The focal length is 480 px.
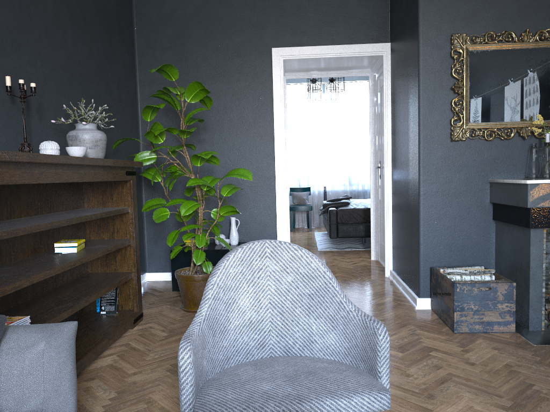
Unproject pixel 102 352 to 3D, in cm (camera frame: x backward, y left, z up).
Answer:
(-281, 102, -82)

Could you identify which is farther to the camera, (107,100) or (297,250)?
(107,100)

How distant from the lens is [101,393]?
234 cm

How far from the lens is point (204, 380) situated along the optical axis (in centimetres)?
149

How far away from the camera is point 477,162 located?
11.6 ft

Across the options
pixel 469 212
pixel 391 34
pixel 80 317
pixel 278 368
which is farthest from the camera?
pixel 391 34

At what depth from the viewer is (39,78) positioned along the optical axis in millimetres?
2982

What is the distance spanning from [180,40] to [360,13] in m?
1.77

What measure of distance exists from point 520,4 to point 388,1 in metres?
1.42

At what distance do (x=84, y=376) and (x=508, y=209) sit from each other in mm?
2865

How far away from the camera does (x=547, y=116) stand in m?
3.45

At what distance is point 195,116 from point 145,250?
1458 mm

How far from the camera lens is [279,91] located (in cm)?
465

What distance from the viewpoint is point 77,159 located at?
2457mm

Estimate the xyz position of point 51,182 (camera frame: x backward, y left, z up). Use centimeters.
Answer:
(-228, 107, 15)

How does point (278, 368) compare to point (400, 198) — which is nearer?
point (278, 368)

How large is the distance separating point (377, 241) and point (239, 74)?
2502 mm

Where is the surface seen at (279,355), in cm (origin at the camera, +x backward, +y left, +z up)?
(-169, -2, -50)

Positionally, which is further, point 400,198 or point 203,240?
point 400,198

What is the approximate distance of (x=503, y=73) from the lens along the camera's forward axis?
3444mm

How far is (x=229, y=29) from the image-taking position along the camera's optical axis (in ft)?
15.3

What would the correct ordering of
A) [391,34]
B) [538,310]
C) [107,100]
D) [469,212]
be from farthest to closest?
[391,34] > [107,100] > [469,212] > [538,310]

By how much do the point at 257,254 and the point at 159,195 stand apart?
11.0ft
